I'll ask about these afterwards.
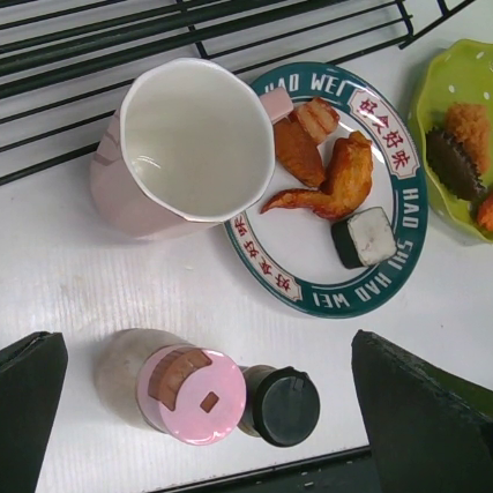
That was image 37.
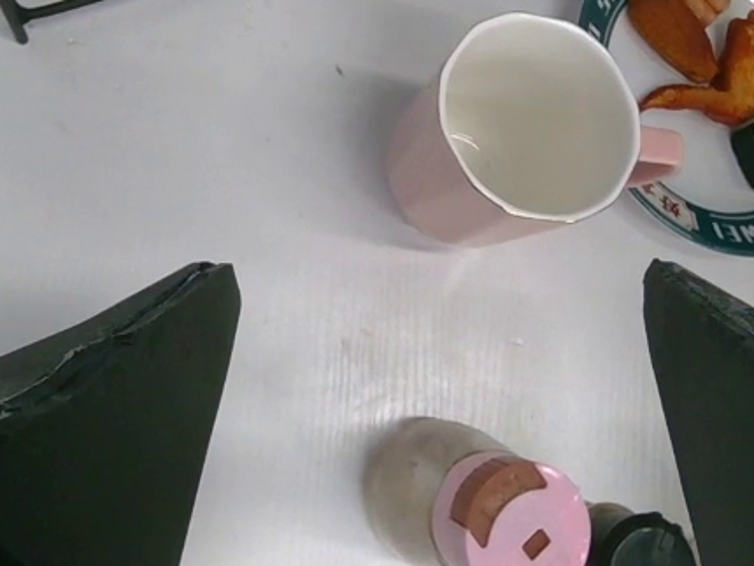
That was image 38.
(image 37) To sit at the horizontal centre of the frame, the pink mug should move right.
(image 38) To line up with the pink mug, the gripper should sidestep right.
